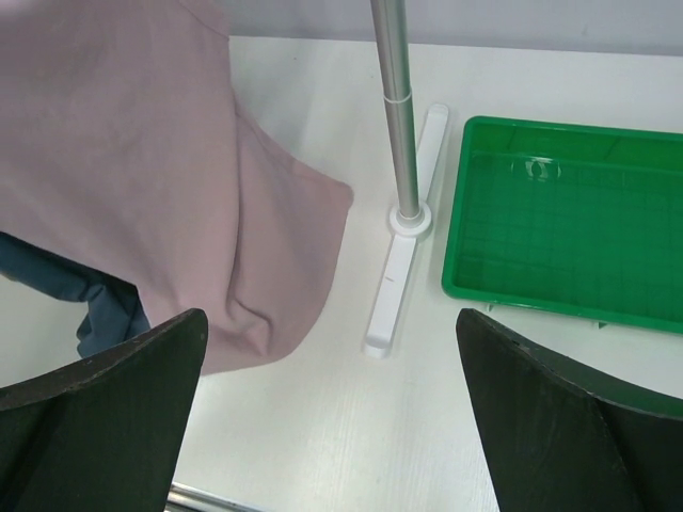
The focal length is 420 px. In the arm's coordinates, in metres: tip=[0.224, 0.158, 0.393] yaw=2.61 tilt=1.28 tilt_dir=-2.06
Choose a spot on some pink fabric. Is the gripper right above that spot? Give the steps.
Pink fabric: pixel (141, 175)
Going straight down, the gripper lands at: (384, 403)
Gap right in the picture: about -0.244 m
Gap up in the picture: about 0.222 m
Picture right, in the arm's axes = (cos(yaw), sin(yaw)) = (cos(2.61), sin(2.61)) = (-0.862, 0.507)
Picture up, in the arm's axes = (-sin(yaw), cos(yaw)) = (-0.507, -0.862)
Move = gap right * picture right + gap up * picture up = -0.244 * (-0.862, 0.507) + 0.222 * (-0.507, -0.862) = (0.098, -0.315) m
Goal = tip + move = (0.224, 0.158) + (0.098, -0.315) = (0.322, -0.157) m
Distance to move = sqrt(0.098^2 + (-0.315)^2) = 0.330 m
Lined up (within 0.02 m)? 0.330 >= 0.02, so no
